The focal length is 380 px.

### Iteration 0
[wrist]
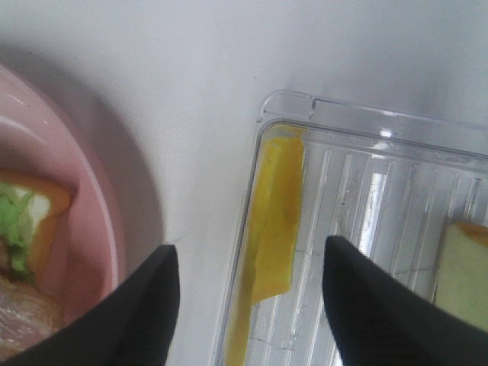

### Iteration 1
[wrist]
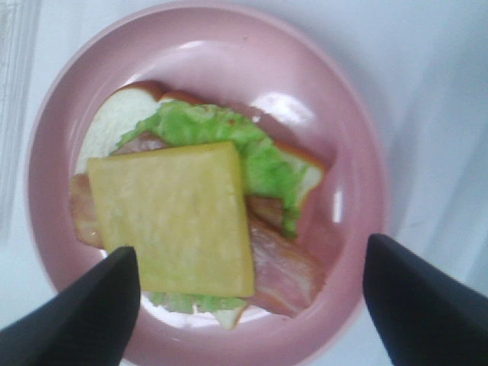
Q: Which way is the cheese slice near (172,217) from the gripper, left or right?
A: Left
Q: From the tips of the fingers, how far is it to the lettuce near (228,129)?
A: About 0.090 metres
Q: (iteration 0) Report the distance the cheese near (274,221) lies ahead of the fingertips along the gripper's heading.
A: About 0.053 metres
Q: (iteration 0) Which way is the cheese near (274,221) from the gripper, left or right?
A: Right
